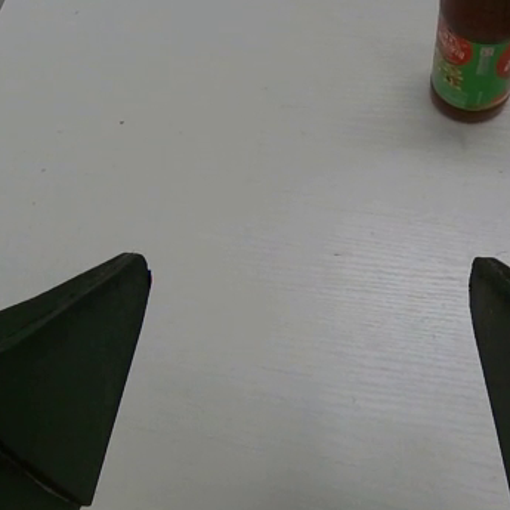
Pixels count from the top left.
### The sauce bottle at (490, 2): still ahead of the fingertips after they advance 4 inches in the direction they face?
Yes.

